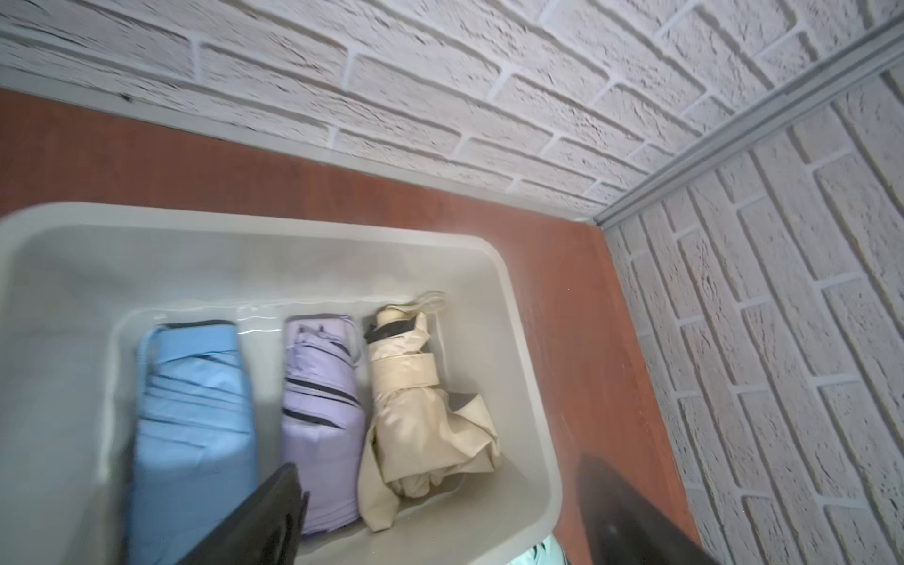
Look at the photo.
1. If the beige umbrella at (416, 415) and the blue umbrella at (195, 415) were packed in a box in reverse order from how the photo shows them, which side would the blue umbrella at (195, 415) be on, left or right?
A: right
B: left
A
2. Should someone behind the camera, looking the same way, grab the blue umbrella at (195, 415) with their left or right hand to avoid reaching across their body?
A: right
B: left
B
